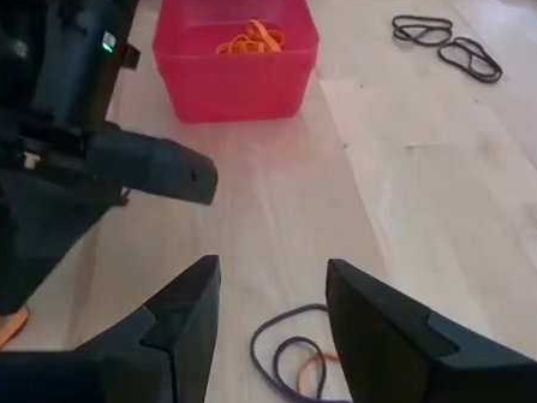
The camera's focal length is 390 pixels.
> In the wrist camera's image, what's the vertical gap between the red basket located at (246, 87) and the gripper's pointing direction? Tell me briefly.
A correction of 3.5cm up.
> What's the horizontal offset of the red basket from the tool tip in this view? Tell me briefly.
0.7cm left or so.
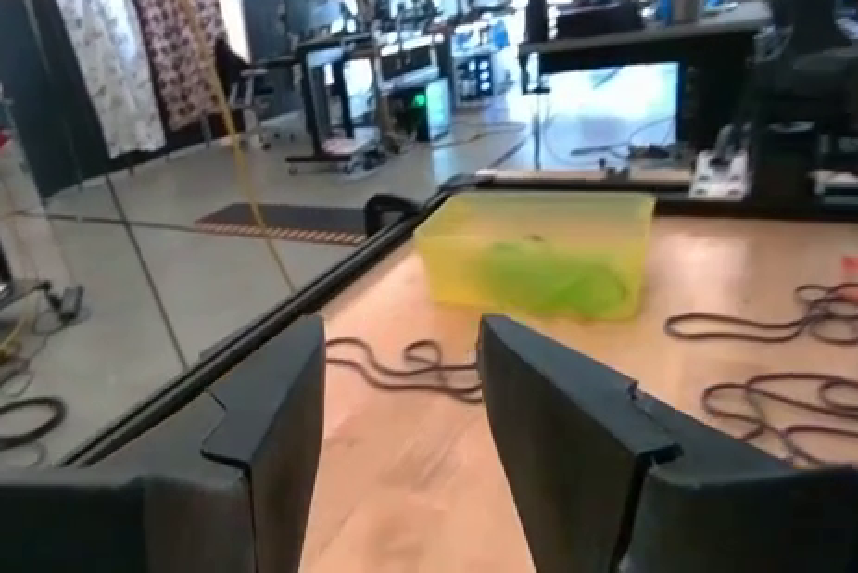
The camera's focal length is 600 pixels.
> What's the horizontal offset of the shallow yellow plastic basket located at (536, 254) from the tool tip in this view? Tell me briefly.
13.2cm right or so.
